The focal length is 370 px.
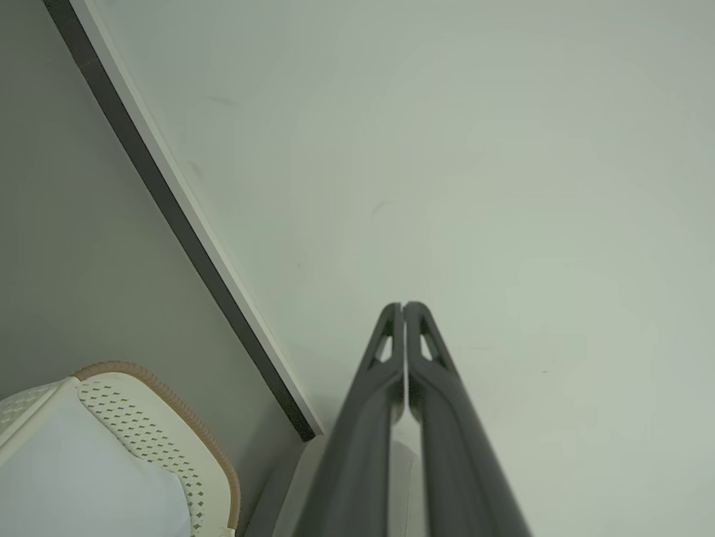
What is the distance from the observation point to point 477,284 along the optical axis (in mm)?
618

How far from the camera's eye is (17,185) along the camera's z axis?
468 millimetres

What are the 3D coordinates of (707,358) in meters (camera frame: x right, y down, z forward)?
(0.653, 0.167, 0.592)

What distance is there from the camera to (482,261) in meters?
0.596

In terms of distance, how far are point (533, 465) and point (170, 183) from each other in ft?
3.182

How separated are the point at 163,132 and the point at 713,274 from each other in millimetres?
913

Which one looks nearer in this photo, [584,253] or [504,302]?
[584,253]

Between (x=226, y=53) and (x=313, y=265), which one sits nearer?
(x=226, y=53)

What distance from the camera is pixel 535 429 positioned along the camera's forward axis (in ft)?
2.470

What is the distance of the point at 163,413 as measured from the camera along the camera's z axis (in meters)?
0.437

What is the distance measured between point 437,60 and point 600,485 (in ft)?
3.280

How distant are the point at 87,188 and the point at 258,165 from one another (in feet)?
0.782

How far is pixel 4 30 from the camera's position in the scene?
48.1 centimetres

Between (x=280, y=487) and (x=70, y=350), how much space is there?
0.446m

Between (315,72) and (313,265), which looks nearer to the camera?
(315,72)

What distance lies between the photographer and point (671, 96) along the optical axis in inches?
17.08

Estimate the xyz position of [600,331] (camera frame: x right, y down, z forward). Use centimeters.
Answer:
(44.1, 11.4, 61.1)

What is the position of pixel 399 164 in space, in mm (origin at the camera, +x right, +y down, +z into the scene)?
(64, -156, 551)

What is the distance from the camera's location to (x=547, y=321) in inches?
24.49

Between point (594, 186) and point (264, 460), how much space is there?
80.9 centimetres

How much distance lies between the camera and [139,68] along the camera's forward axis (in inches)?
22.17
